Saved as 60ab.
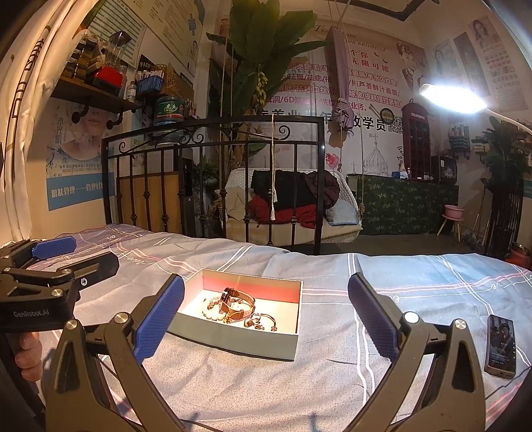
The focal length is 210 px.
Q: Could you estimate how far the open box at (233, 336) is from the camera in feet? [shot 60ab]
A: 0.7 feet
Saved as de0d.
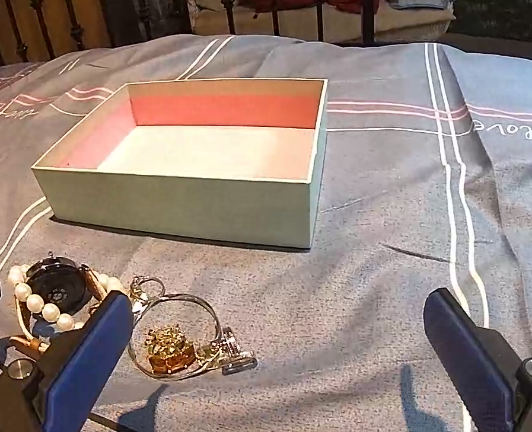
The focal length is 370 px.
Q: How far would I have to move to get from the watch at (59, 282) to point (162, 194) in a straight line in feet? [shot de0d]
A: 0.3 feet
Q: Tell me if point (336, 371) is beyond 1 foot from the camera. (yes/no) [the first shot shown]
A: no
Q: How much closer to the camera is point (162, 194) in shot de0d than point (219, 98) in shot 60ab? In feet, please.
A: 6.9 feet
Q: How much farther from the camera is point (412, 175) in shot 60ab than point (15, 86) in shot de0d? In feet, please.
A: 6.1 feet
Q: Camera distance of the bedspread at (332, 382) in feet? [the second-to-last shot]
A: 0.5 feet
